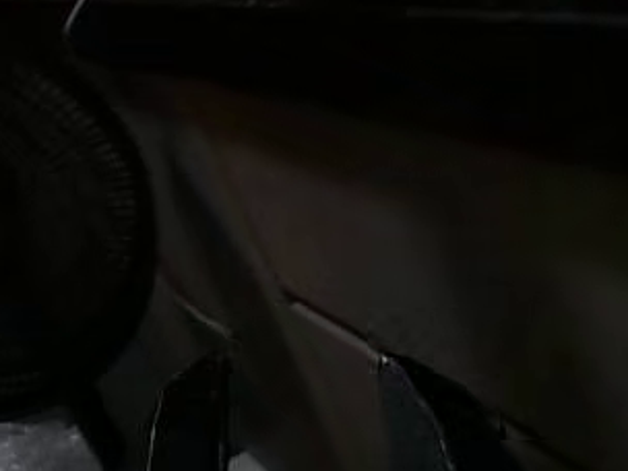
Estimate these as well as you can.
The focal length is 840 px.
<question>From the camera, how far is the point at x=83, y=127?</question>
<answer>66.5 centimeters</answer>
<question>What's the distance to the point at x=478, y=410 from the camera position?</question>
<answer>10.0 centimeters</answer>
<question>Going by depth from the camera, is the point at x=79, y=436 the nearer one relative to the point at x=238, y=228? (yes/no)</question>
<answer>no</answer>
<question>Between the point at x=598, y=354 and the point at x=474, y=298, which is nearer the lens?</question>
<answer>the point at x=598, y=354</answer>
<question>What's the distance from my viewpoint to the point at x=124, y=124?</question>
<answer>70.9 centimeters</answer>
<question>Straight-line distance, the point at x=79, y=436 to the point at x=598, y=354?</question>
<answer>85.8 centimeters</answer>
<question>how far is it the point at x=124, y=124 to the point at x=474, y=298</question>
<answer>42.6 centimeters</answer>
